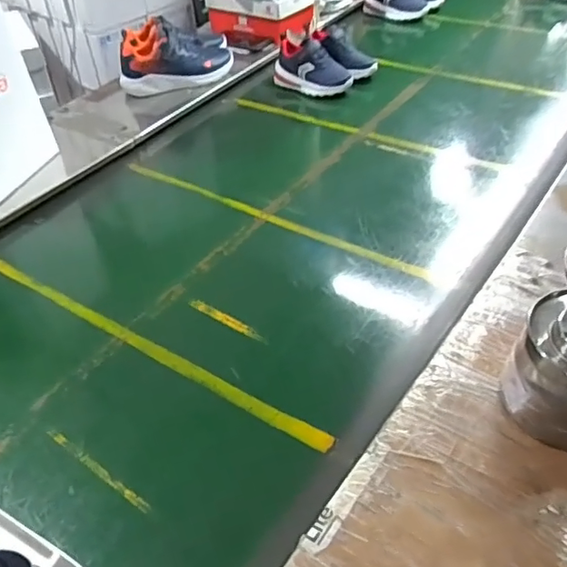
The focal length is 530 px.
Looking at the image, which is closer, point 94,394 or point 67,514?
point 67,514

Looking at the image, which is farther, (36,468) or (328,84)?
(328,84)

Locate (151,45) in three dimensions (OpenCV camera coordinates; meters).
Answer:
(-0.316, -0.542, 1.358)

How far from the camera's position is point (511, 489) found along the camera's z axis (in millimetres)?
537

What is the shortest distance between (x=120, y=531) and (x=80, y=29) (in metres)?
1.467

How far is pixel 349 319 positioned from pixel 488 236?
0.323 m

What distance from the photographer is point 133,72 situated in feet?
4.419

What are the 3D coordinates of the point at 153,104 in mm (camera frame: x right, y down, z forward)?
(-324, -423, 1391)

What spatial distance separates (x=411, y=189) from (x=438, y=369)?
52.0cm

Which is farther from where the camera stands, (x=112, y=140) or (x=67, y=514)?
(x=112, y=140)

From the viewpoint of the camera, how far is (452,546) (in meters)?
0.491

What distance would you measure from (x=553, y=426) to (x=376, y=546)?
23.6 cm

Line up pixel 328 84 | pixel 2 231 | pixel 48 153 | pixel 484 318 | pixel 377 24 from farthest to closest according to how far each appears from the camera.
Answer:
pixel 377 24 → pixel 328 84 → pixel 48 153 → pixel 2 231 → pixel 484 318

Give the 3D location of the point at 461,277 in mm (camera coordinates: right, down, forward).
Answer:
(271, -1, 847)

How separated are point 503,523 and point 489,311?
31.9 cm

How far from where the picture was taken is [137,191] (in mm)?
1890

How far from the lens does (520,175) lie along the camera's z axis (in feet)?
3.768

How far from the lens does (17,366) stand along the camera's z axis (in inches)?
48.05

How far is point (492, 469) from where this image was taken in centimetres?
55.5

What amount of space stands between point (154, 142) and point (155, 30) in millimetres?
357

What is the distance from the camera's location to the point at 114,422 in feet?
2.123

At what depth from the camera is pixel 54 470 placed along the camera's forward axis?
0.600 metres

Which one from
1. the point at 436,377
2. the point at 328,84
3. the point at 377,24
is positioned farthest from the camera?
the point at 377,24
